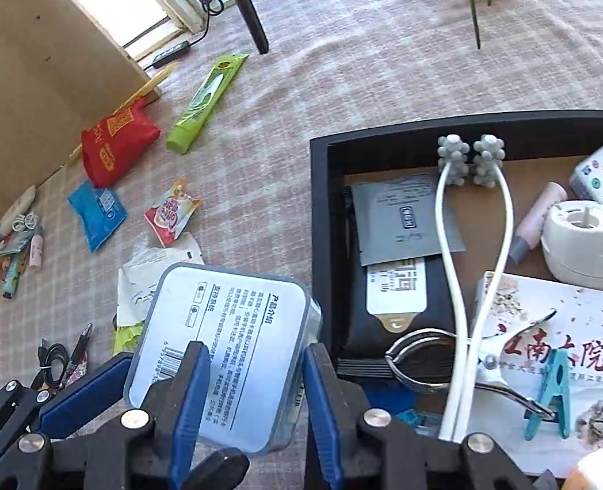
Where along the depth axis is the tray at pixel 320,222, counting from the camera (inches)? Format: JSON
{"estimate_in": 9.3}
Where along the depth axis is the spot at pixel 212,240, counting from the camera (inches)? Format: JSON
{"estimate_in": 12.7}
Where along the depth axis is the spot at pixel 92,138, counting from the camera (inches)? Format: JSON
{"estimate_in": 15.2}
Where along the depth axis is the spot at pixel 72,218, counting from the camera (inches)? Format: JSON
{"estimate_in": 16.6}
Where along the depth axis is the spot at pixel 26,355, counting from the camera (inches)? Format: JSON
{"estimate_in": 15.1}
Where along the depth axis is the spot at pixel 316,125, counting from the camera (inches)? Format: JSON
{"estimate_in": 12.6}
